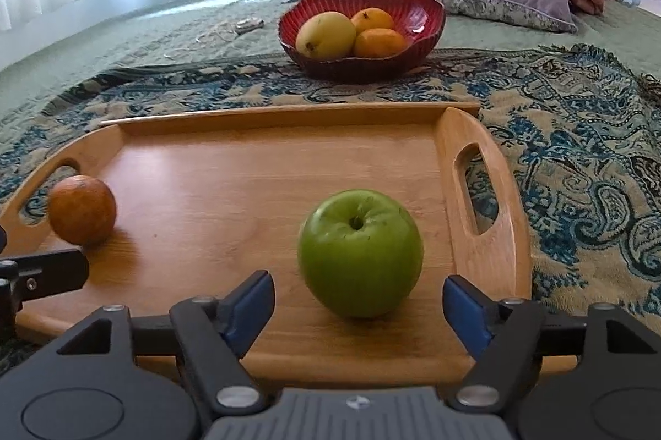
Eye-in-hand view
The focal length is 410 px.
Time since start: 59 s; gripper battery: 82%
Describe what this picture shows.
A gripper faces a wooden tray holding a green apple and a round orange-brown object, with a red bowl of fruit behind it on a patterned cloth.
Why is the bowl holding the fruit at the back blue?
The bowl at the back is actually red, not blue.
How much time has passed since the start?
59 seconds have passed since the start.
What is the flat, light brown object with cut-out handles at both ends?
A wooden tray
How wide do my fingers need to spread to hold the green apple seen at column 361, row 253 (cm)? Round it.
6 cm
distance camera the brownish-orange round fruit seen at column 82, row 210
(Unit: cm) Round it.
22 cm
